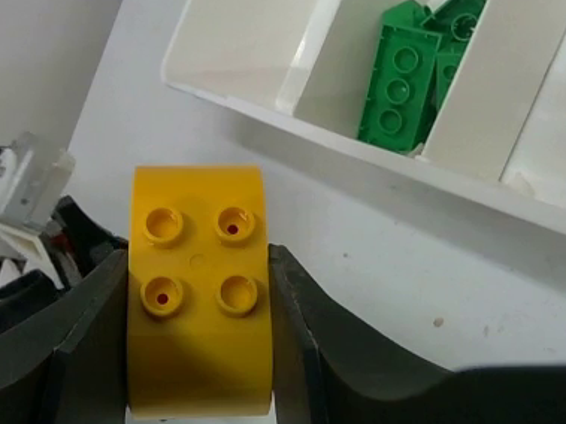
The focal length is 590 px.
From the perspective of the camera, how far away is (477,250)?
0.963ft

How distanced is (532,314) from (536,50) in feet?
0.380

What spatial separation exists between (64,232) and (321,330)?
0.260 m

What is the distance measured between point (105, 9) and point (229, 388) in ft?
2.342

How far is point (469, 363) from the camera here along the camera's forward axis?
28.4 centimetres

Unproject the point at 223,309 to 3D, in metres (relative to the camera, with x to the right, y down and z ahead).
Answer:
(-0.013, 0.021, 0.126)

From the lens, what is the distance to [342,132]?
0.334 m

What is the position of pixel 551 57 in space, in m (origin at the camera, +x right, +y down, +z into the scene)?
(0.122, -0.071, 0.277)

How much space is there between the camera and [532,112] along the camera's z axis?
11.15 inches

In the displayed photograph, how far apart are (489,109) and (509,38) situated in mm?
31

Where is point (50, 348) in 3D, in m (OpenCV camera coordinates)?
(-0.033, 0.020, 0.082)

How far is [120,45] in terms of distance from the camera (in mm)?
647

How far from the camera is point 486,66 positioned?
9.80 inches

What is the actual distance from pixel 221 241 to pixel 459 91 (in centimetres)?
15.0

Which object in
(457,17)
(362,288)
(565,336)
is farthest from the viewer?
(362,288)

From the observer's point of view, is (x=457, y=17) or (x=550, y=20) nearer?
(x=550, y=20)

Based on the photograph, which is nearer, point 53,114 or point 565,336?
point 565,336

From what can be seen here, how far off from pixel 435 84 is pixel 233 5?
0.157m

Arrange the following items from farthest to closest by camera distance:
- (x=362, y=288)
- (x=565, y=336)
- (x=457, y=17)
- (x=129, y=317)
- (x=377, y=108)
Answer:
(x=362, y=288), (x=377, y=108), (x=457, y=17), (x=565, y=336), (x=129, y=317)

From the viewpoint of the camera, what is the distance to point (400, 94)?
0.988 ft

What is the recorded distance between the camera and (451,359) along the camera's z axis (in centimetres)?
29.0

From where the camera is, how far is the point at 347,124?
1.096ft

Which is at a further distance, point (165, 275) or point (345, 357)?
point (165, 275)
